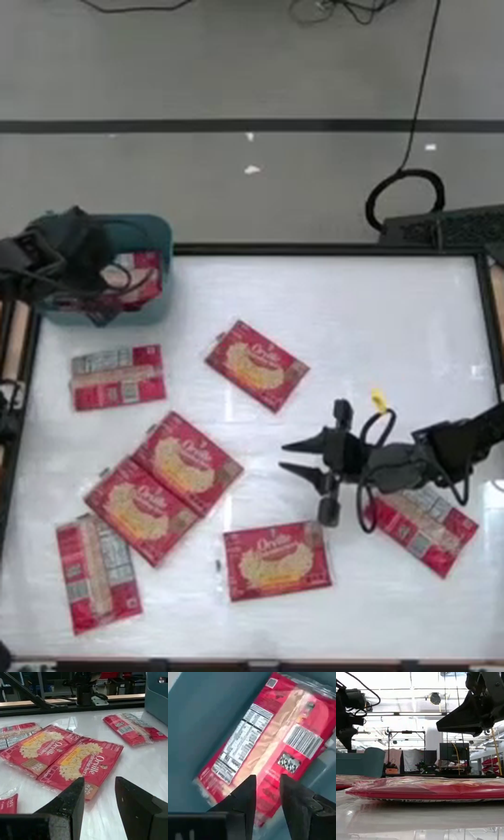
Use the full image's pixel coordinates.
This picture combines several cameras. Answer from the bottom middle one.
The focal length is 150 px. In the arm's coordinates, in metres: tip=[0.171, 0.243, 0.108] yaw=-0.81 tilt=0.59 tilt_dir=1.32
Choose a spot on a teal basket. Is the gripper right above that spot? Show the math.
Teal basket: at (174, 742)
Spot straight below the gripper: (285, 782)
Error right in the image ≈ -0.123 m
Error up in the image ≈ 0.049 m
Image right, in the arm's axes = (cos(yaw), sin(yaw)) = (cos(-0.81), sin(-0.81)) = (0.689, -0.724)
Image up, in the arm's axes = (-sin(yaw), cos(yaw)) = (0.724, 0.689)
Move = error right * image right + error up * image up = -0.123 * (0.689, -0.724) + 0.049 * (0.724, 0.689) = (-0.049, 0.123) m
Goal = tip + move = (0.171, 0.243) + (-0.049, 0.123) = (0.122, 0.366) m
Length of the move = sqrt((-0.049)^2 + 0.123^2) = 0.132 m
Lined up (within 0.02 m)? 0.132 >= 0.02, so no
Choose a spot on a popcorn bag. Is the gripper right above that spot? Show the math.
Popcorn bag: at (277, 748)
Spot straight below the gripper: (285, 782)
Error right in the image ≈ -0.010 m
Error up in the image ≈ 0.043 m
Image right, in the arm's axes = (cos(yaw), sin(yaw)) = (cos(-0.81), sin(-0.81)) = (0.689, -0.724)
Image up, in the arm's axes = (-sin(yaw), cos(yaw)) = (0.724, 0.689)
Move = error right * image right + error up * image up = -0.010 * (0.689, -0.724) + 0.043 * (0.724, 0.689) = (0.024, 0.037) m
Goal = tip + move = (0.171, 0.243) + (0.024, 0.037) = (0.195, 0.280) m
Length of the move = sqrt(0.024^2 + 0.037^2) = 0.044 m
Lined up (within 0.02 m)? 0.044 >= 0.02, so no
